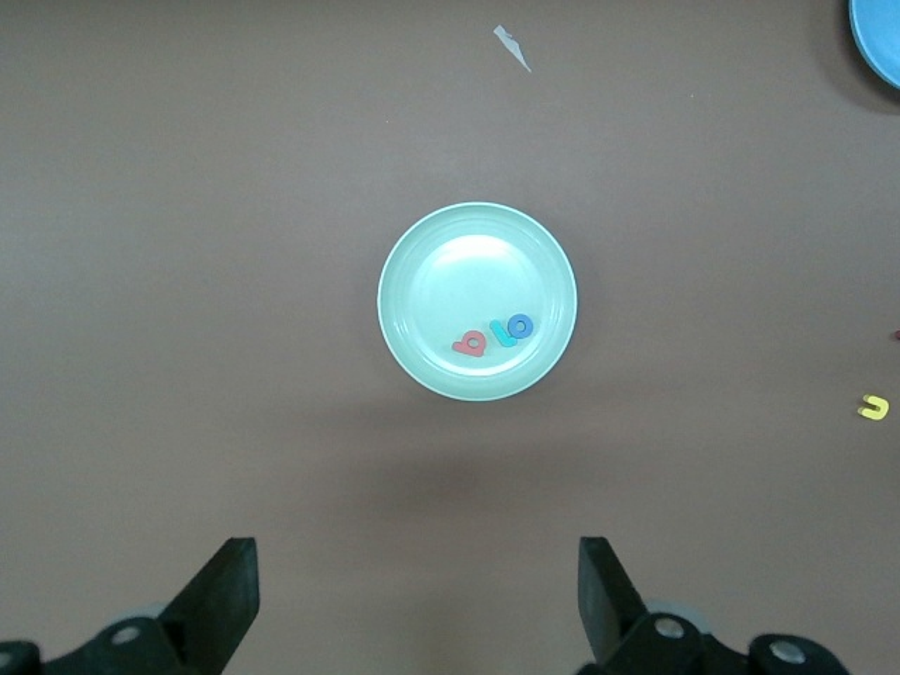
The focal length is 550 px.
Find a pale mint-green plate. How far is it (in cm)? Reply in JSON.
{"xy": [476, 287], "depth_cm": 55.8}
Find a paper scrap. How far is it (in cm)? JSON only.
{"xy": [501, 34], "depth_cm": 53.0}
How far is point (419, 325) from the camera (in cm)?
56.3
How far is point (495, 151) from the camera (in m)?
0.545
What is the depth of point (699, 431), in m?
0.576
